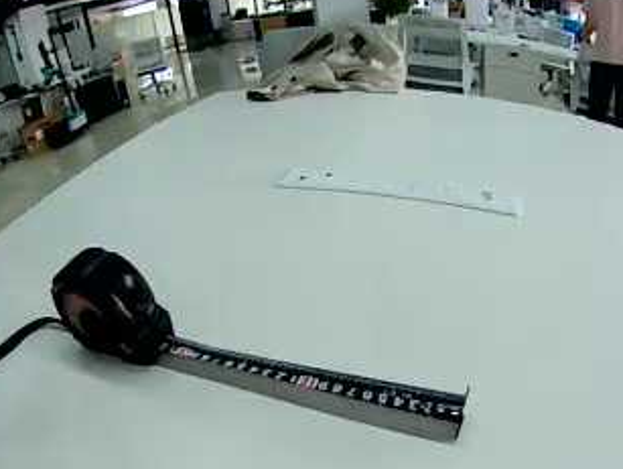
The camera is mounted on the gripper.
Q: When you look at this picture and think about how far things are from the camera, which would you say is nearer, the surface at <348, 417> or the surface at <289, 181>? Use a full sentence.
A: Looking at the surface at <348, 417> and the surface at <289, 181>, the camera sits closer to the surface at <348, 417>.
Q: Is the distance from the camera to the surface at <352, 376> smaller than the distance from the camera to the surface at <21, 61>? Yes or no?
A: yes
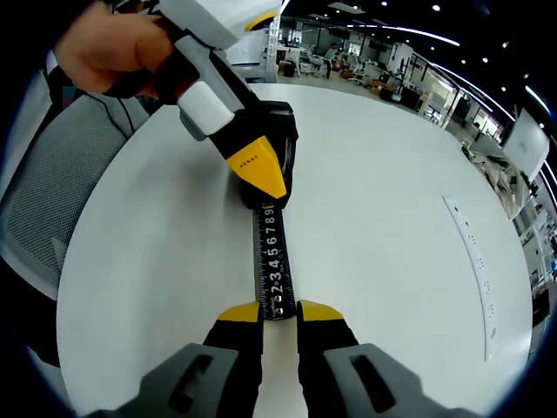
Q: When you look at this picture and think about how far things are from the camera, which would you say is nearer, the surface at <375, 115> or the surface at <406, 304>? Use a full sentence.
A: Looking at the surface at <375, 115> and the surface at <406, 304>, the camera sits closer to the surface at <406, 304>.
